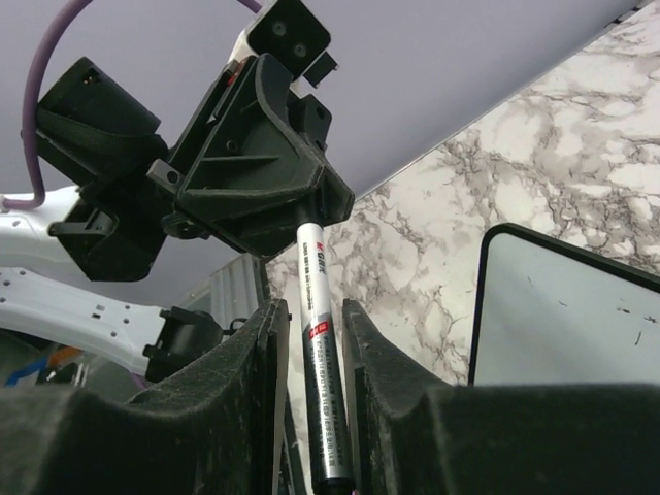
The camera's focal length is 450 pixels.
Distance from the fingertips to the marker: 2 cm.
